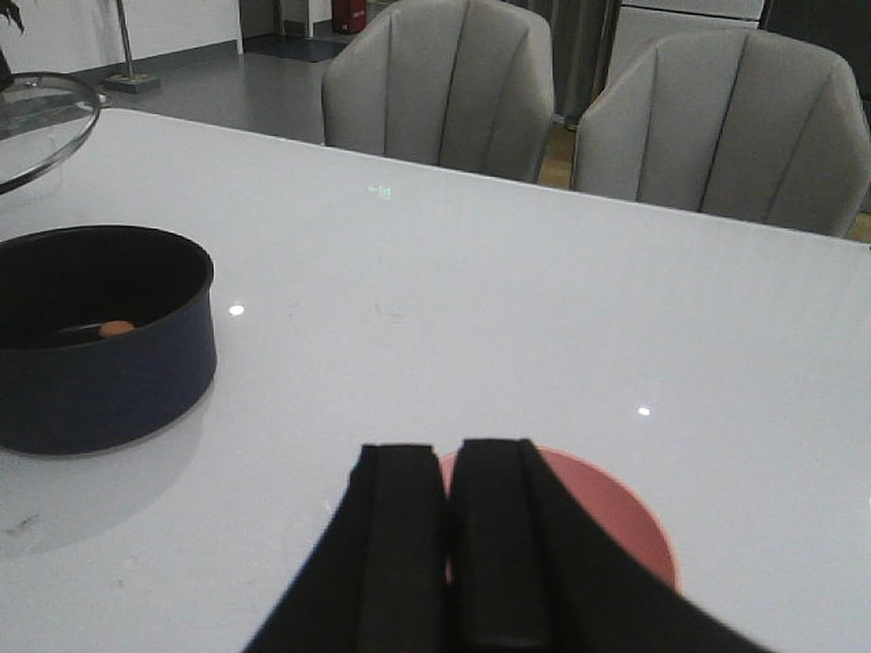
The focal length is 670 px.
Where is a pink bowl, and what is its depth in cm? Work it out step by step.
Pixel: (613, 504)
Opposite edges: (562, 452), (677, 571)
Size in the image = √((677 − 562)² + (571 − 452)²) = 165 px
Real size ≈ 8.0 cm
Distance = focal length × real size / size in the image = 670 × 8.0 / 165 = 32.5 cm
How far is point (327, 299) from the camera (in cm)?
60.7
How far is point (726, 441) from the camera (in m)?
0.474
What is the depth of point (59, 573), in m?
0.351
